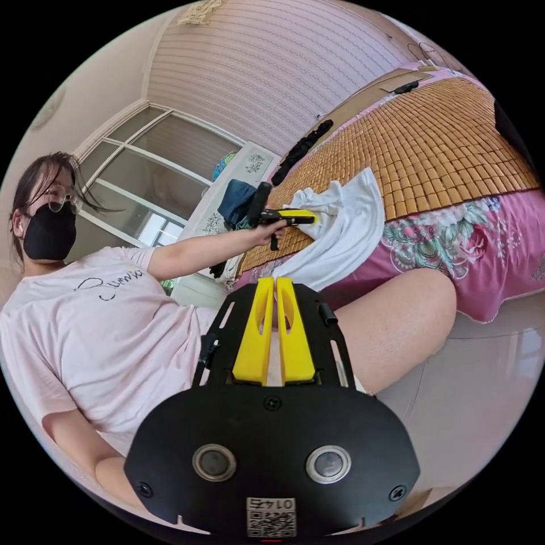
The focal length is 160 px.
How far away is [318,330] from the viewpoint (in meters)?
0.075

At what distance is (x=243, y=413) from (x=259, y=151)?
2347 millimetres

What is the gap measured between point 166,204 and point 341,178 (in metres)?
1.659

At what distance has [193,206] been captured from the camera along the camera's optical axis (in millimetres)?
1491

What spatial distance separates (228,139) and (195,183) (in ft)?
2.952

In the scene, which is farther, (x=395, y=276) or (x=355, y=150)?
(x=355, y=150)

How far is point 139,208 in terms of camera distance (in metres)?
1.181

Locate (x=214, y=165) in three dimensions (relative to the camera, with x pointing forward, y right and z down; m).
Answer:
(1.681, -0.728, -1.460)

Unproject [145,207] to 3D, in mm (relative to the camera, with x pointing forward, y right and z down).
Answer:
(1214, -1264, -716)

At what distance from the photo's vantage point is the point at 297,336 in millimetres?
73

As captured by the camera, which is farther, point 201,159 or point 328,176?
point 201,159

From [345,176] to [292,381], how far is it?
0.576 metres

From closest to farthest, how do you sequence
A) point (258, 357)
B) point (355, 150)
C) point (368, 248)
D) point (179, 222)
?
1. point (258, 357)
2. point (368, 248)
3. point (355, 150)
4. point (179, 222)

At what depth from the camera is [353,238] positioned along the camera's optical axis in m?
0.299

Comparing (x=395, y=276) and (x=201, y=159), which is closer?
(x=395, y=276)

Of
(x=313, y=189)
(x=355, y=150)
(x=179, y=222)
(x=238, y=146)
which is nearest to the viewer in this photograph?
(x=355, y=150)

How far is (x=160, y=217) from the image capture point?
51.19 inches

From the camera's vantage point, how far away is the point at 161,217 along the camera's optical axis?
1.302 metres

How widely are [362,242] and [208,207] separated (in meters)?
1.462

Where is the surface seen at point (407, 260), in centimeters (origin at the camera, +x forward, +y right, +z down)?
(21.0, 23.1, -3.0)

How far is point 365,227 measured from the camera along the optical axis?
0.946ft

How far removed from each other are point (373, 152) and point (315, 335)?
1.903ft

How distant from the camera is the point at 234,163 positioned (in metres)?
1.533
